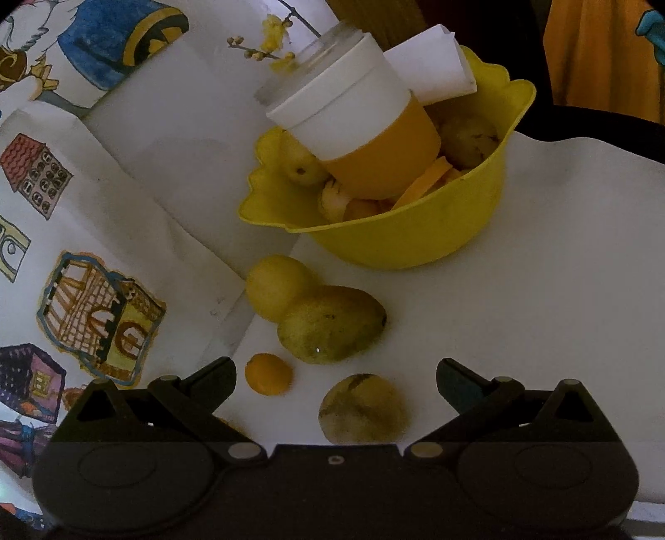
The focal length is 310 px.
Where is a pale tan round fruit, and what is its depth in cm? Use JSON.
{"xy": [278, 280], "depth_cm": 23.2}
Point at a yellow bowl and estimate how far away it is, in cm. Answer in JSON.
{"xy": [419, 233], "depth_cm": 17.0}
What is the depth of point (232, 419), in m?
0.24
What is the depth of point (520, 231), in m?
0.20
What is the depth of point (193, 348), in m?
0.24
